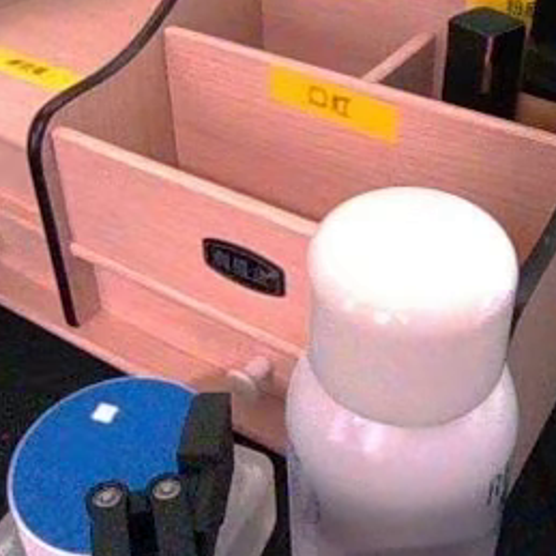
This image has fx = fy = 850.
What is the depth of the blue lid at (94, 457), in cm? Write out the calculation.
Actual size ≈ 5.0 cm
Endpoints: (24, 526), (172, 382)
Size in pixels = √((172 - 24)² + (526 - 382)²) = 206 px
Depth = focal length · actual size / size in pixels = 850 · 5.0 / 206 = 20.6 cm
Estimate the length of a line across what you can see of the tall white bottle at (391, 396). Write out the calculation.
Actual size ≈ 4.1 cm
Endpoints: (288, 396), (514, 396)
Size in pixels = 514 - 288 = 226 px
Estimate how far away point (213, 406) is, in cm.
15.4
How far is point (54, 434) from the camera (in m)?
0.216
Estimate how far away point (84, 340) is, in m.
0.312
